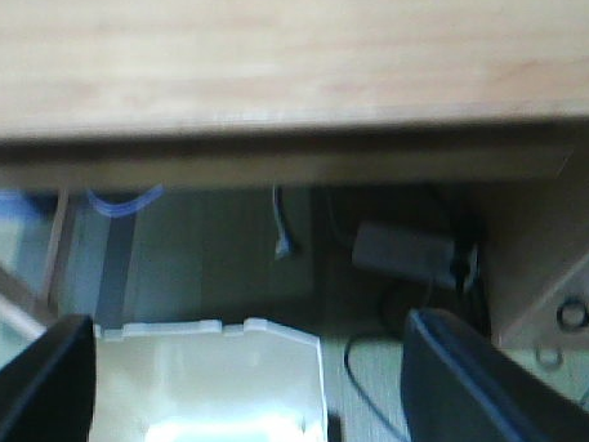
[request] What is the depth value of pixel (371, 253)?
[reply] roughly 1202 mm
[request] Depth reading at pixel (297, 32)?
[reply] roughly 494 mm
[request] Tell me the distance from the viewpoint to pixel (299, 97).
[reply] roughly 465 mm
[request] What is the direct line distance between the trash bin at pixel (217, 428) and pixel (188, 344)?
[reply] roughly 319 mm
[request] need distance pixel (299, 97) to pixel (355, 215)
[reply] roughly 794 mm
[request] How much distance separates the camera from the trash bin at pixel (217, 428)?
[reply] roughly 954 mm
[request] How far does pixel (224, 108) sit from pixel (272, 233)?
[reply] roughly 780 mm
